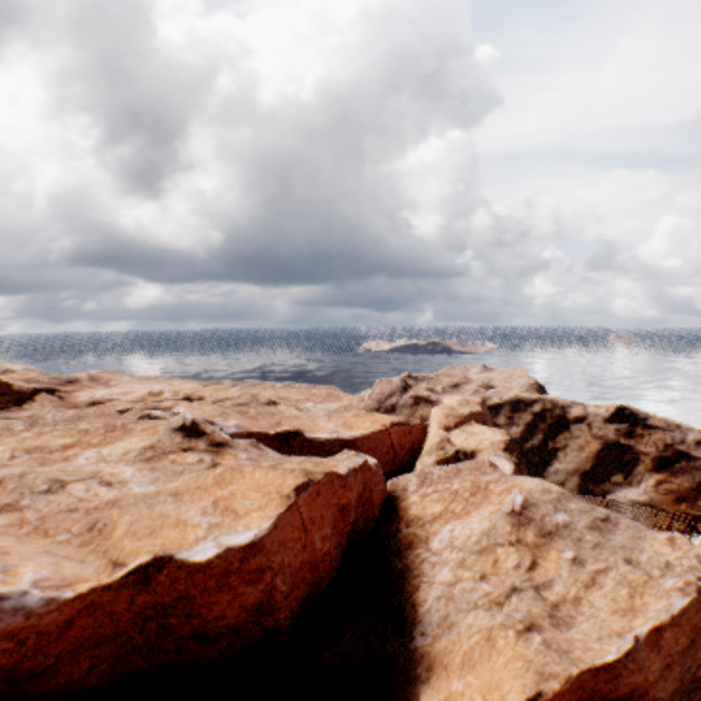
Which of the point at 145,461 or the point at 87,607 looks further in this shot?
the point at 145,461

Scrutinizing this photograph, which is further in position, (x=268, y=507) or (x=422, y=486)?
(x=422, y=486)

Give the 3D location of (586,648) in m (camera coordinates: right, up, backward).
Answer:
(11.13, -13.86, -29.59)

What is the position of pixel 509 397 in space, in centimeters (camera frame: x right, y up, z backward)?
(2016, -588, -7718)

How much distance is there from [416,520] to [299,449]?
1671 centimetres

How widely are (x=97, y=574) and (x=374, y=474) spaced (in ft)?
83.5

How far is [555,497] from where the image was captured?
1715 inches

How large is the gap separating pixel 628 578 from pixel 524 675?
993cm

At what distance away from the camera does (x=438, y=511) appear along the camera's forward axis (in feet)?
159

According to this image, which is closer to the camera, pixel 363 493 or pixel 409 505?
pixel 363 493

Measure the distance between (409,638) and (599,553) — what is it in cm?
1283

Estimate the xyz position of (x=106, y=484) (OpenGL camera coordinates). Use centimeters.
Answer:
(-1425, -781, -3821)

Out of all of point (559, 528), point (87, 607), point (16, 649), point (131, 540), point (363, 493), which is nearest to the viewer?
point (16, 649)

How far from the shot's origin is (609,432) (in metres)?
69.4

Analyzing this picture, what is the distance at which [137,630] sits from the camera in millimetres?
28803

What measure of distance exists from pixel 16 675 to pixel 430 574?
23771mm

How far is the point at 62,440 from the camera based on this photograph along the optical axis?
170 ft

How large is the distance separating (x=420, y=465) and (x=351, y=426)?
8846mm

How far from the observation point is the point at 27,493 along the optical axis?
34242 millimetres

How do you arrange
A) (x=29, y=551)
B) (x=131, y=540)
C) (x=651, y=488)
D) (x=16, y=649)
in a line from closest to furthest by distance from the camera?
(x=16, y=649), (x=29, y=551), (x=131, y=540), (x=651, y=488)

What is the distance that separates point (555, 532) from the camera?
3995 centimetres

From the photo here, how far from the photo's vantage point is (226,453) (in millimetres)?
49895

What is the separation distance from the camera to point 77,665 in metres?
27.4
